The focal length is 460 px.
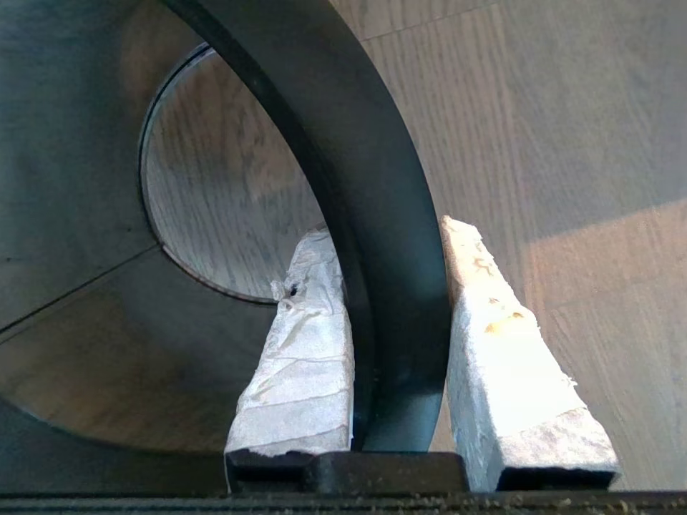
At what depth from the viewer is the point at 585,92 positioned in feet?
1.434

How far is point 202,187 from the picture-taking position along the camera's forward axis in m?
0.445

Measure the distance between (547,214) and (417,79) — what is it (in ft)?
0.625

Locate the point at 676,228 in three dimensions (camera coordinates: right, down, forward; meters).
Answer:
(0.355, -0.031, 0.479)

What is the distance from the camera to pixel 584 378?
0.518 meters

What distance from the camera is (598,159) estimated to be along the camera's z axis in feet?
1.490

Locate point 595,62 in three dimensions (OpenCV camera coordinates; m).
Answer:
(0.240, -0.186, 0.431)

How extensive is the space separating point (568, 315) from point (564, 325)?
0.040 feet

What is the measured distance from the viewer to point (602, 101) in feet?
1.444

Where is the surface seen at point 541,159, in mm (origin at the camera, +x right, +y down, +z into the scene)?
(196, -97, 451)

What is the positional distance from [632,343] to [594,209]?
0.168m

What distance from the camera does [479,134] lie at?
442 mm

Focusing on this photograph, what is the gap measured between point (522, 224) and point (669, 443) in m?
0.349

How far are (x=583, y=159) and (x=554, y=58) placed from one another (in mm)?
102

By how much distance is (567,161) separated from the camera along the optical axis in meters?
0.453

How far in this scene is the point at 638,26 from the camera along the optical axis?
0.424 meters

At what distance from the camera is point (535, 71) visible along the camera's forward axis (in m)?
0.430

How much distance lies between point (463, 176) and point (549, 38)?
14.8cm
